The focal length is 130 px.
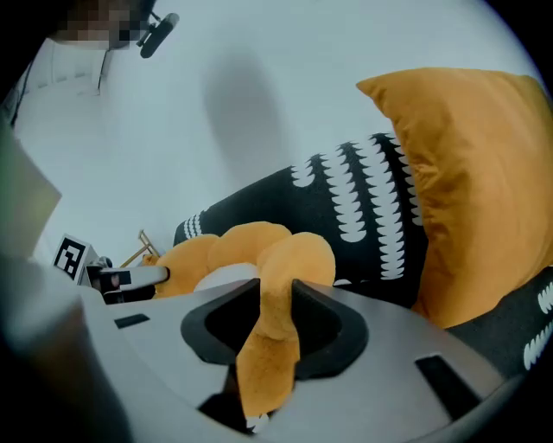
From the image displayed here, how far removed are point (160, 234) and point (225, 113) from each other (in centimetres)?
117.5

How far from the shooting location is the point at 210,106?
0.936ft

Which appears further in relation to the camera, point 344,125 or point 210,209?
point 210,209

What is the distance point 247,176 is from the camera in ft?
1.174

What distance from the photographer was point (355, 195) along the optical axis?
0.208 metres

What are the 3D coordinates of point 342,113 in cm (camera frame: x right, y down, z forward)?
(13.3, -21.2, 20.7)

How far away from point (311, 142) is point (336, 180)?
11.1 centimetres

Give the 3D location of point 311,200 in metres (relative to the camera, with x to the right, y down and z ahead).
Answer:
(0.068, -0.036, 0.249)

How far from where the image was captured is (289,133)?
26.5cm

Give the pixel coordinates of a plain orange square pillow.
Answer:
(472,174)

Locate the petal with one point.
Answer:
(277, 285)

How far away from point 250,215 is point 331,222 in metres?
0.199

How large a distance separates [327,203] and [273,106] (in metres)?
0.248

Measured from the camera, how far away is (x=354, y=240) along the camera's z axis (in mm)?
222

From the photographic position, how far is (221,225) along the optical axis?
407 mm

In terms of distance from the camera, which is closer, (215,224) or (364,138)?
(364,138)

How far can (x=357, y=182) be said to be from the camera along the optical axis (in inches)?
7.98

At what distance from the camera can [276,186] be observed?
0.947 feet

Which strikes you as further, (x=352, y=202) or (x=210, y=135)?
(x=210, y=135)
